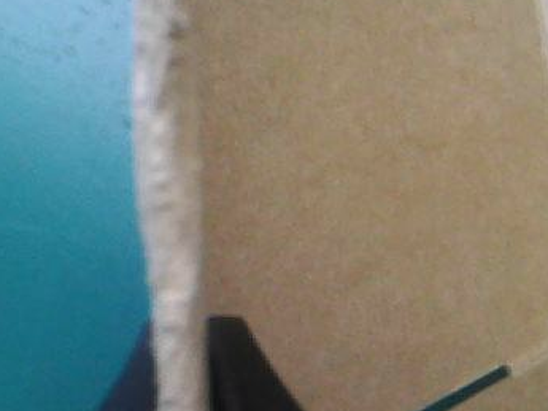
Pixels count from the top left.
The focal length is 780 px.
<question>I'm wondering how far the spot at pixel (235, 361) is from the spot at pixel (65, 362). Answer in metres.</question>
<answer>approximately 0.261 meters</answer>
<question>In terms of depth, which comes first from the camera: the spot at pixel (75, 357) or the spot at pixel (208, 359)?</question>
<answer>the spot at pixel (208, 359)</answer>
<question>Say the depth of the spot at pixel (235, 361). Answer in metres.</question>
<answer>approximately 0.102 meters</answer>
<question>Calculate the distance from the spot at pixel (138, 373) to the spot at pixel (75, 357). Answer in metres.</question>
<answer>approximately 0.258 meters</answer>
